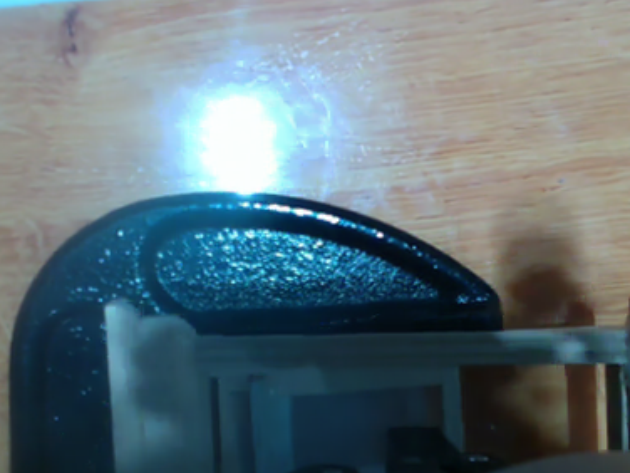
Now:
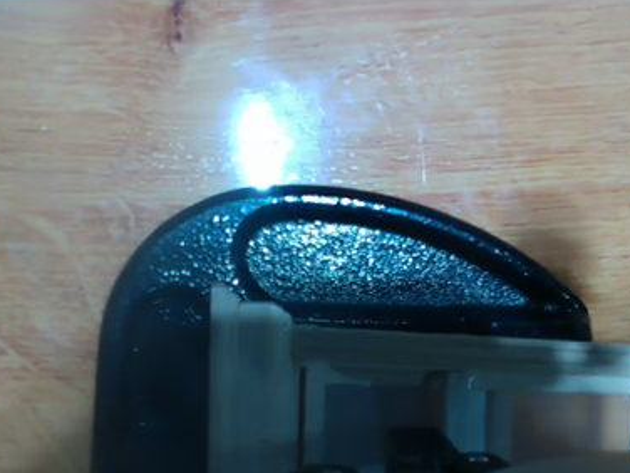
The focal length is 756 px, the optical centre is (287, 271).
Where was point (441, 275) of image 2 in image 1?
[353, 274]
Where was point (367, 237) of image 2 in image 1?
[277, 240]
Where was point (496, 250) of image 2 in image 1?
[405, 245]
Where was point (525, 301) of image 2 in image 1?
[438, 293]
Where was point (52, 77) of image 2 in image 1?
out of view
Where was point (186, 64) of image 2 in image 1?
[84, 76]
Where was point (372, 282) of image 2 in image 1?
[285, 285]
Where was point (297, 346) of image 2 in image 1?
[202, 357]
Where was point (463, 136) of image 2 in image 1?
[371, 132]
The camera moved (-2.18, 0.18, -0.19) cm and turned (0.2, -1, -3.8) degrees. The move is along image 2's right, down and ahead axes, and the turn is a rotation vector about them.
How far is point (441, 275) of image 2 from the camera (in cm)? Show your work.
In image 1: (353, 274)
Lens distortion: small
With the camera's turn undone = (353, 274) rotated by (-0.2, 1, 3.8) degrees = (366, 281)
Disparity in x = 366 − 441 = -75 px
Pixels from centre = 366 − 287 = 79 px
Depth = (focal length × move right − pixels from centre × move ahead) / disparity = (756 × (-2.18) − 79 × (-0.19)) / (-75) = (-1648.08 − (-15.01)) / (-75) = -1633.07 / (-75) = 21.8 cm
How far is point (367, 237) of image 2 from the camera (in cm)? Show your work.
In image 1: (277, 240)
Lens distortion: small
With the camera's turn undone = (277, 240) rotated by (-0.2, 1, 3.8) degrees = (292, 242)
Disparity in x = 292 − 367 = -75 px
Pixels from centre = 292 − 287 = 5 px
Depth = (focal length × move right − pixels from centre × move ahead) / disparity = (756 × (-2.18) − 5 × (-0.19)) / (-75) = (-1648.08 − (-0.95)) / (-75) = -1647.13 / (-75) = 22.0 cm
